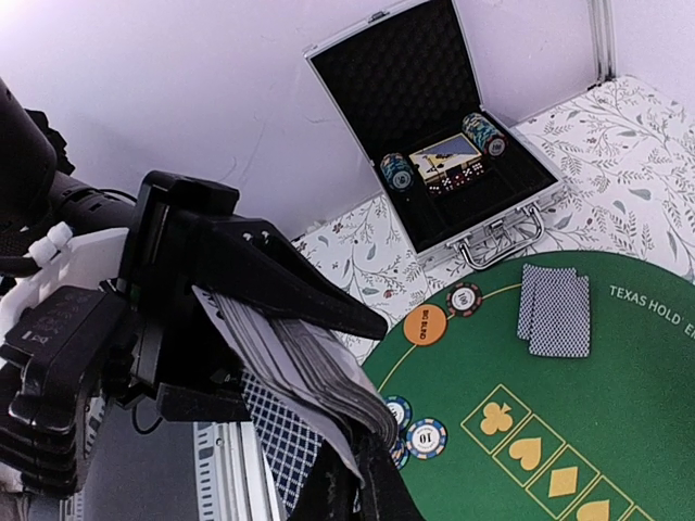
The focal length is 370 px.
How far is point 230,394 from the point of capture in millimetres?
131

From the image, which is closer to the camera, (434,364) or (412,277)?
(434,364)

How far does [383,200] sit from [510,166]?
192 mm

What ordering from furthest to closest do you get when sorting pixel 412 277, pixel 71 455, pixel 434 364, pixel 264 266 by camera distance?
pixel 412 277
pixel 434 364
pixel 264 266
pixel 71 455

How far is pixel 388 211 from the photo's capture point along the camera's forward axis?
53.0 centimetres

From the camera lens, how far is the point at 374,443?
0.275 ft

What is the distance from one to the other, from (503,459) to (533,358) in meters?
0.10

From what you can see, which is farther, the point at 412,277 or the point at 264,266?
the point at 412,277

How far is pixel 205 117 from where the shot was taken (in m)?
0.47

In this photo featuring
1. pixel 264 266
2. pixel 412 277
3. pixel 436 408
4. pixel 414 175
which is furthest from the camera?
pixel 414 175

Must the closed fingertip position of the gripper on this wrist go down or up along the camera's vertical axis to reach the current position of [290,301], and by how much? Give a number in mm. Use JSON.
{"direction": "up", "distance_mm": 38}

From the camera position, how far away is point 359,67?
43.1 cm

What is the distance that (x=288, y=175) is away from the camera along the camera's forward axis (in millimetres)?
571

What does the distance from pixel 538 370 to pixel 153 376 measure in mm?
325

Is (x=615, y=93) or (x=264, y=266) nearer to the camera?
(x=264, y=266)

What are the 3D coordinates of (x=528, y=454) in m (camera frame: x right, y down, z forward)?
(0.160, 0.175, 0.273)

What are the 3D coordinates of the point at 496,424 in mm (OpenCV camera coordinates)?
(137, 154, 302)

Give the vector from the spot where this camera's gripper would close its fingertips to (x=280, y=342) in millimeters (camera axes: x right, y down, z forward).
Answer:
(-23, -26, 19)

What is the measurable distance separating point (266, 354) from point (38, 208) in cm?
12.3

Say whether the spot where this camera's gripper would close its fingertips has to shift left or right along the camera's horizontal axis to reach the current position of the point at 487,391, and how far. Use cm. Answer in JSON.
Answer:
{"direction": "right", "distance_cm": 13.2}

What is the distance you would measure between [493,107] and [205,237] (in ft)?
1.88

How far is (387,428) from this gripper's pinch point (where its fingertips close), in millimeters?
11

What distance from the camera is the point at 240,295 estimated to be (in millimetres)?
120

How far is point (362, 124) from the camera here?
1.635 feet

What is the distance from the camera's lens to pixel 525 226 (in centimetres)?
40.9

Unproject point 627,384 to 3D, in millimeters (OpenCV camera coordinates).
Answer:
(255, 116, 260)

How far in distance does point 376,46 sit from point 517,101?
28.8cm
